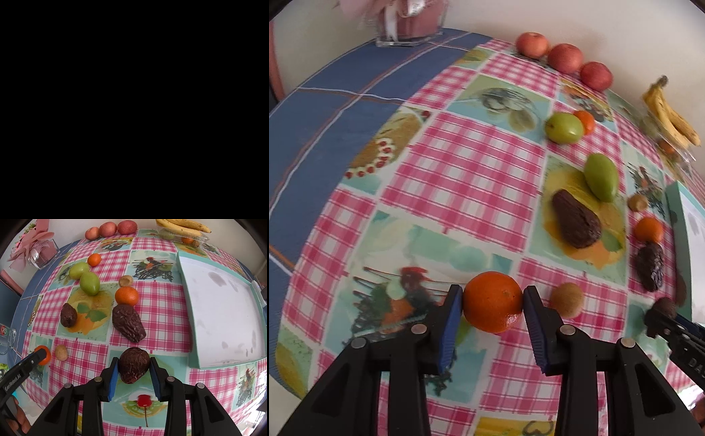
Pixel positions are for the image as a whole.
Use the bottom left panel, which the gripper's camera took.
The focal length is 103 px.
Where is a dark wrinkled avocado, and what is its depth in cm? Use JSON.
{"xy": [133, 366], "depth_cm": 10.3}
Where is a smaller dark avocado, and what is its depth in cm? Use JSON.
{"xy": [68, 317], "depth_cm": 13.8}
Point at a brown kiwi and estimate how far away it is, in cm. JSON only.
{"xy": [126, 281], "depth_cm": 15.4}
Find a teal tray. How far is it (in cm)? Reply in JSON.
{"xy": [193, 336], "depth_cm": 11.2}
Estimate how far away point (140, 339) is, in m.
0.129
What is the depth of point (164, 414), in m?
0.108
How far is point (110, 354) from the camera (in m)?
0.141
